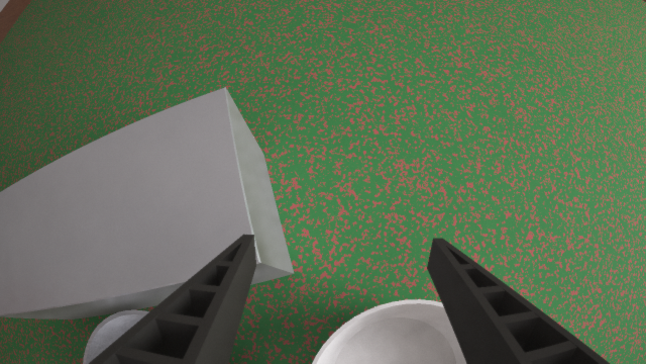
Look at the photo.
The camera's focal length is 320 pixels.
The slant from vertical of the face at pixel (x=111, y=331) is 13 degrees.
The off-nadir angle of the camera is 20 degrees.
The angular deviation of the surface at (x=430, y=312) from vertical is 16 degrees.
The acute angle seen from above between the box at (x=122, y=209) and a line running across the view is 16 degrees.
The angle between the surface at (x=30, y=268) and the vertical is 90 degrees.
